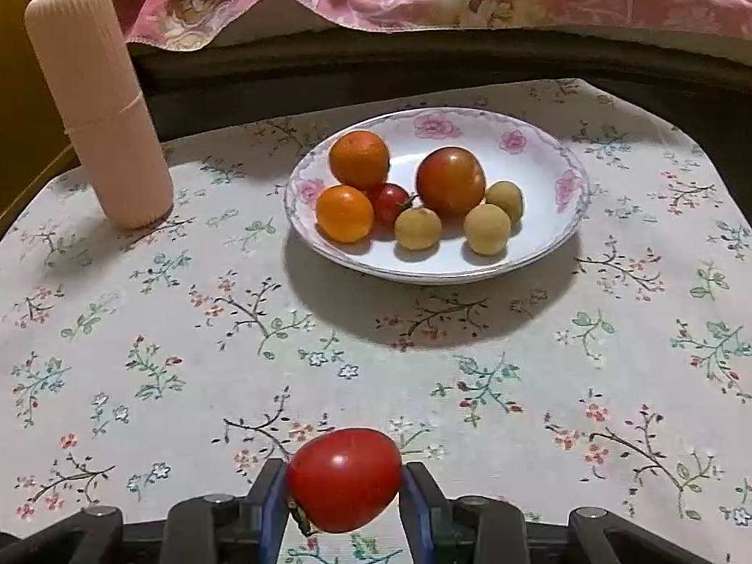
Q1. 2 cm wide hole, the orange fruit @ (358, 157) pass or not
Yes or no?
A1. No.

Q2. What's the grasp width for the tan-yellow round fruit @ (487, 225), in centimetres?
A2. ~2.6 cm.

Q3. Which is closest to the camera between the fruit plate and the small yellow fruit @ (503, 192)?
A3. The small yellow fruit.

Q4. How far is the tan-yellow round fruit @ (487, 225) from where the picture was taken, in centimetres?
A4. ~28.7 cm.

